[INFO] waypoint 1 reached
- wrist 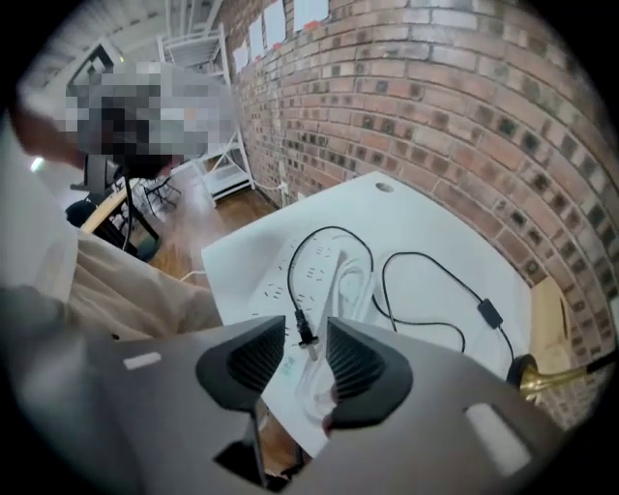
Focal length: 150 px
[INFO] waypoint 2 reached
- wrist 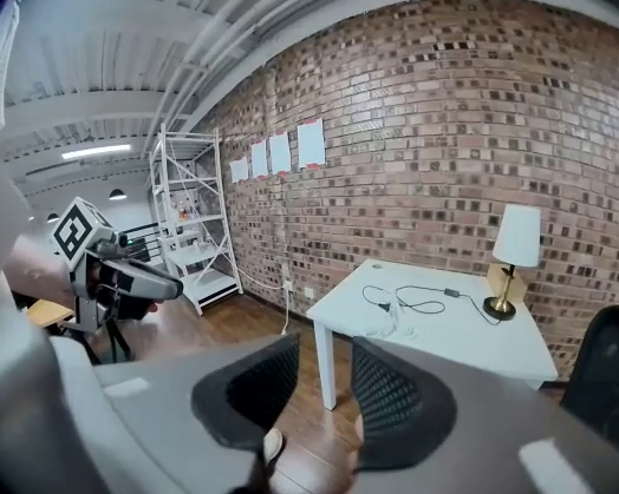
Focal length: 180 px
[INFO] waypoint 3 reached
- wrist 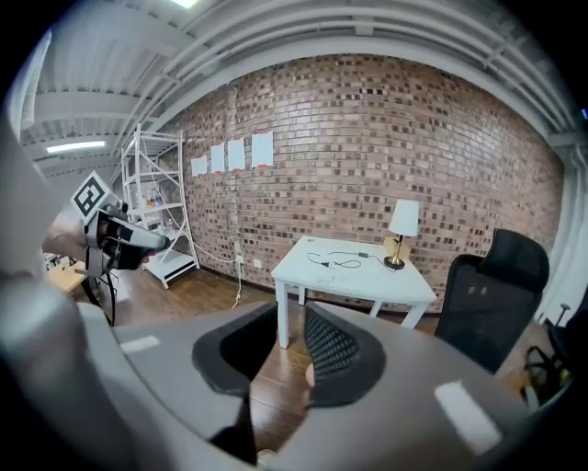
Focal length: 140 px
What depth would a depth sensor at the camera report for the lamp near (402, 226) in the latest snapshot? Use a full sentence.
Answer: The camera sees the lamp near (402, 226) in the latest snapshot at a depth of 60.9 cm.
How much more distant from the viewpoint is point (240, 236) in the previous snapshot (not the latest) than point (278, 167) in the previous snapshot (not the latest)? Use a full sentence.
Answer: Subtracting the depth of point (278, 167) in the previous snapshot (not the latest) from that of point (240, 236) in the previous snapshot (not the latest) gives 60.2 cm.
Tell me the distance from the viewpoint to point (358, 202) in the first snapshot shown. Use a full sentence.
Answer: Seen from the camera, point (358, 202) in the first snapshot shown lies at a depth of 35.3 cm.
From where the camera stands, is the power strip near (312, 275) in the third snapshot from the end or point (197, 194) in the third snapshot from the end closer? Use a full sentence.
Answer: Of the two, the power strip near (312, 275) in the third snapshot from the end and point (197, 194) in the third snapshot from the end, the one nearest the camera is the power strip near (312, 275) in the third snapshot from the end.
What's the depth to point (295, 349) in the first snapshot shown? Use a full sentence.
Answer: The distance between the camera and point (295, 349) in the first snapshot shown comes out to 15.2 cm.
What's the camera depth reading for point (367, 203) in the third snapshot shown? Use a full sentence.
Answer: The range from the camera to point (367, 203) in the third snapshot shown is 95.4 cm.
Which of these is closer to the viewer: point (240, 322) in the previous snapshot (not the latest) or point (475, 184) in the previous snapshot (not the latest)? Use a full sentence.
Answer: Measured from the camera, the closer of point (240, 322) in the previous snapshot (not the latest) and point (475, 184) in the previous snapshot (not the latest) is point (475, 184) in the previous snapshot (not the latest).
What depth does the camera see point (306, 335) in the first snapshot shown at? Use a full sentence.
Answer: The distance from the camera to point (306, 335) in the first snapshot shown is 13.7 cm.
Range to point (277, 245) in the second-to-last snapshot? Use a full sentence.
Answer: The distance between the camera and point (277, 245) in the second-to-last snapshot comes out to 155.9 cm.
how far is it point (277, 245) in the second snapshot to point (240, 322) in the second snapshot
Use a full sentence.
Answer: Point (240, 322) in the second snapshot lies at a distance from point (277, 245) in the second snapshot of about 88.8 cm.
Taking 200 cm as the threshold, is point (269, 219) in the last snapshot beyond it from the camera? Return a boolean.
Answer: false
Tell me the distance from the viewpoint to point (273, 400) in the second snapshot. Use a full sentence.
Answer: Seen from the camera, point (273, 400) in the second snapshot lies at a depth of 7.4 cm.
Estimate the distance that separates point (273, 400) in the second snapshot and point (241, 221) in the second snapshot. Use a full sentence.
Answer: The estimated distance from point (241, 221) in the second snapshot to point (273, 400) in the second snapshot is 191.6 cm.
